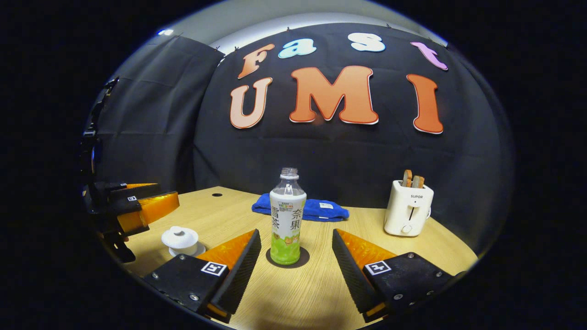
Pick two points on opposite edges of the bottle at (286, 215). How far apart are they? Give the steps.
Actual size ~ 4.5 cm
Edges: (271, 214), (301, 217)
Size in pixels = sqrt((301 - 271)**2 + (217 - 214)**2) = 30 px
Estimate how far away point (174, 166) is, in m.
0.713
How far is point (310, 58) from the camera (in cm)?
54.8
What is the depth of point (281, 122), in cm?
60.9
